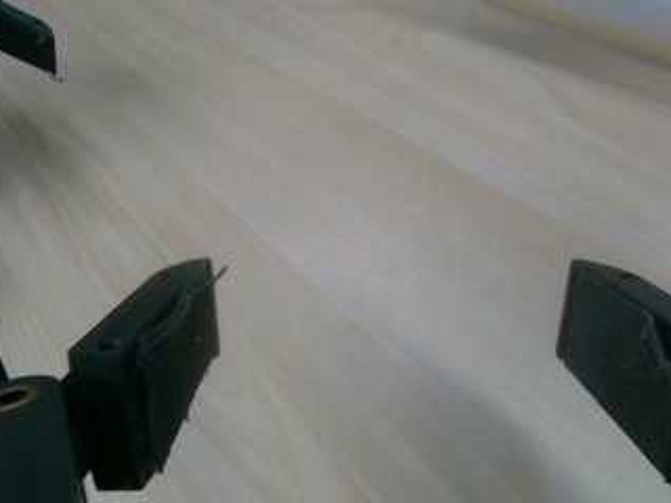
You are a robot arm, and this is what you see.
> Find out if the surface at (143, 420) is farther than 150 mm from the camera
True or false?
false
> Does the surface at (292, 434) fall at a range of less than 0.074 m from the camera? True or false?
false
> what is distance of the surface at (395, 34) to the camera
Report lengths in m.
0.259 m
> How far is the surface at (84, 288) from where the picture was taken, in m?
0.200 m
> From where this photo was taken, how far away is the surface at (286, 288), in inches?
7.0 in
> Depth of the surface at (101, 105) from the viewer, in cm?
27.7 cm
